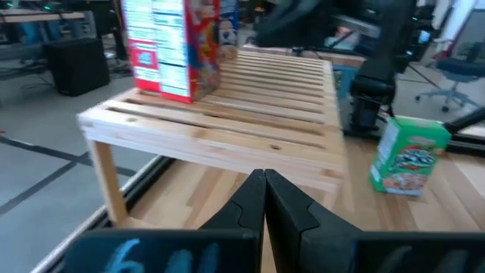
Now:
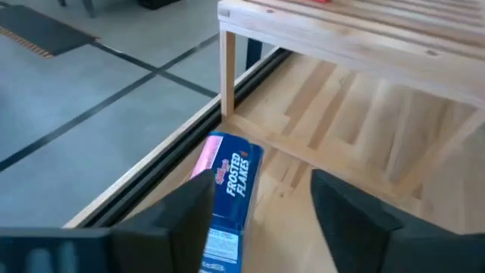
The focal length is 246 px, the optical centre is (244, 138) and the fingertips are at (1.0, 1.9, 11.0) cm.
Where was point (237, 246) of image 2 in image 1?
out of view
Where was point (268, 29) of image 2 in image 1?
[133, 137]
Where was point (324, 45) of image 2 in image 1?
[187, 149]
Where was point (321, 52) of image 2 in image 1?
[187, 155]
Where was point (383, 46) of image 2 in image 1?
[233, 146]
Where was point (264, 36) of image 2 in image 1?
[132, 144]
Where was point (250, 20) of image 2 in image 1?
[112, 129]
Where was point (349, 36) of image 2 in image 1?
[203, 139]
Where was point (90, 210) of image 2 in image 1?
out of view
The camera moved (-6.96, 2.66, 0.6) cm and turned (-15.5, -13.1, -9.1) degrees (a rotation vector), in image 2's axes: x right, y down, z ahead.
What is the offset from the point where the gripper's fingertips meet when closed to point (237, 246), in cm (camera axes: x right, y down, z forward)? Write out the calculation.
Same point in image 1: out of view, so can't triangulate
Depth by eye ~ 14.4 cm
Right of the camera = (x - centre x) * depth / focal length = (237 - 244) * 14.4 / 246 = -0.4 cm
Down from the camera = (y - centre y) * depth / focal length = (246 - 138) * 14.4 / 246 = 6.3 cm
Offset = (right, down, depth) - fingertips = (-0.4, 6.3, 14.4) - (1.0, 1.9, 11.0) = (-1.4, 4.4, 3.4) cm
Between the fingers? no
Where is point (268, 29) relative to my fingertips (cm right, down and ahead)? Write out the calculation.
Same point in image 1: (133, 137)
Lens distortion: small
With the camera's turn undone = (133, 137) rotated by (15.5, 13.1, 9.1) degrees = (199, 58)
Disparity in x = 199 - 268 = -69 px
Pixels from centre = 199 - 244 = -45 px
Depth = (focal length * move right - pixels from centre * move ahead) / disparity = (246 * (-6.96) - (-45) * 0.6) / (-69) = (-1712.16 - (-27)) / (-69) = -1685.16 / (-69) = 24.4 cm
Right of the camera = (x - centre x) * depth / focal length = (268 - 244) * 24.4 / 246 = 2.4 cm
Down from the camera = (y - centre y) * depth / focal length = (29 - 138) * 24.4 / 246 = -10.8 cm
Offset = (right, down, depth) - fingertips = (2.4, -10.8, 24.4) - (1.0, 1.9, 11.0) = (1.4, -12.7, 13.4) cm
Between the fingers? no
